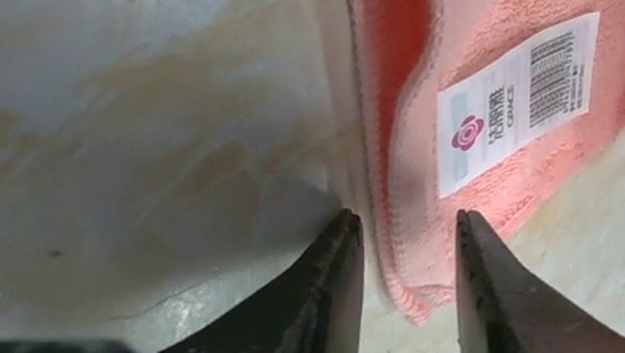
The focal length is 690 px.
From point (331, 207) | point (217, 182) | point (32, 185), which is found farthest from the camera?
point (331, 207)

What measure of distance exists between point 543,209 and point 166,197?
14.3cm

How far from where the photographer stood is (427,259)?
0.561 ft

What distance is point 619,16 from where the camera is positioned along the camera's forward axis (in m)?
0.16

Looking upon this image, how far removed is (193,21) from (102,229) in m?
0.04

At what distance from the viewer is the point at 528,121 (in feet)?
0.53

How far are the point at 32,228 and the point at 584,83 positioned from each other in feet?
0.43

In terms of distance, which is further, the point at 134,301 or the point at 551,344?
the point at 134,301

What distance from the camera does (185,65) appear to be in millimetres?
106

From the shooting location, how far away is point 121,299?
4.76 inches

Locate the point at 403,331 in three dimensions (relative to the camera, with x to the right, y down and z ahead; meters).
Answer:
(0.026, 0.044, 0.195)

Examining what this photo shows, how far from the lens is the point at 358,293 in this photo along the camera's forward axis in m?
0.14

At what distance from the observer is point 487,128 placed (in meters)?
0.15

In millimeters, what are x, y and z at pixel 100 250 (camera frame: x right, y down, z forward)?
(-32, 11, 113)

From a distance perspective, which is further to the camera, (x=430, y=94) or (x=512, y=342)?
(x=430, y=94)

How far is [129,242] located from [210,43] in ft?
0.12

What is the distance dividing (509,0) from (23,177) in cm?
9.1

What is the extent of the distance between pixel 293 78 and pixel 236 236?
0.03 metres

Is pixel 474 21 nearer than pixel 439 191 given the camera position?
Yes

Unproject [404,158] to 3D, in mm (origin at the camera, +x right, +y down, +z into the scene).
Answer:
(19, -4, 139)

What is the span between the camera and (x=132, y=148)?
108 millimetres

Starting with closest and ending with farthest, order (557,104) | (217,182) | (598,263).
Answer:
1. (217,182)
2. (557,104)
3. (598,263)

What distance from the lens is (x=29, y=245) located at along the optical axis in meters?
0.10
